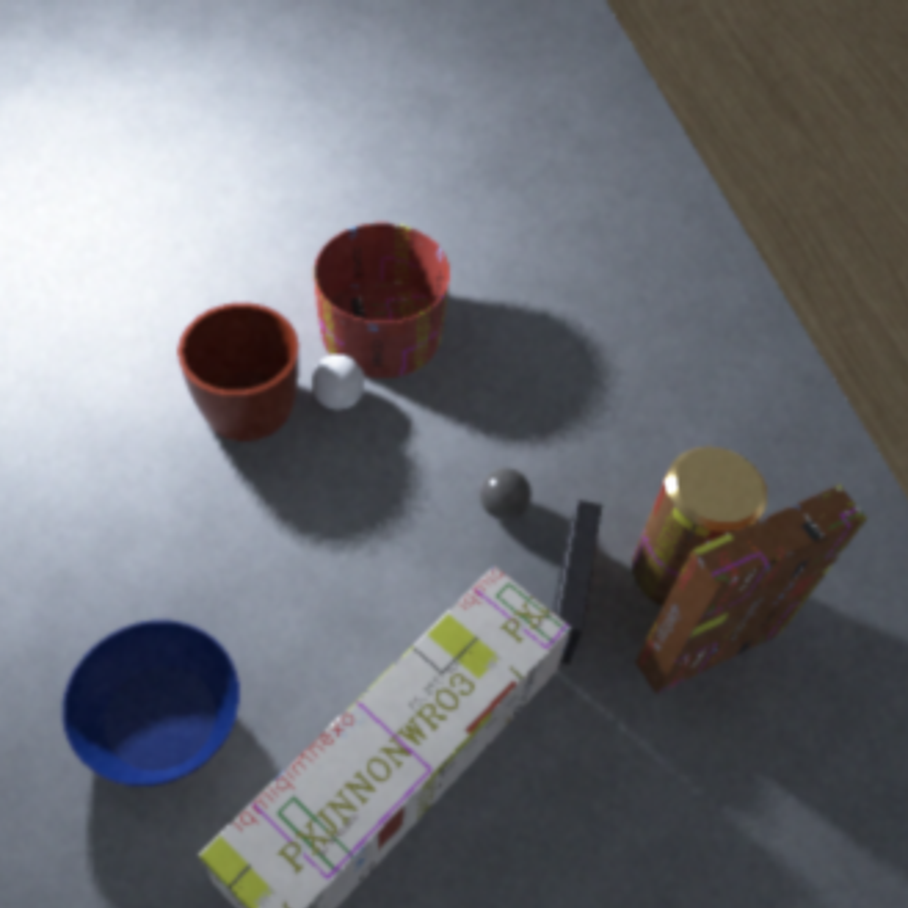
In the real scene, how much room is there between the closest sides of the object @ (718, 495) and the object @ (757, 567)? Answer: 1.5 cm
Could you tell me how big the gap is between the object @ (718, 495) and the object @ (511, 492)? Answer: 8.5 cm
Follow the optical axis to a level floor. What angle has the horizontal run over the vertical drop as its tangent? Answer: 35 deg
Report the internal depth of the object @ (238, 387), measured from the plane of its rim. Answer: 6.9 cm
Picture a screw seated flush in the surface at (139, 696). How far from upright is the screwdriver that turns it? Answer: 0 deg
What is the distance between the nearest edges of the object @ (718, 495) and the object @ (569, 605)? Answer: 3.3 cm
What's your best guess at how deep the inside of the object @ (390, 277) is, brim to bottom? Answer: 6.4 cm
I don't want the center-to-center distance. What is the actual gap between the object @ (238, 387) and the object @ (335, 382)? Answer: 1.1 cm
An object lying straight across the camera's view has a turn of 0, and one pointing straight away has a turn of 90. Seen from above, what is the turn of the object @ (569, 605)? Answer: 78 deg
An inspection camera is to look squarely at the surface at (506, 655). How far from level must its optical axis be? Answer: 90 deg
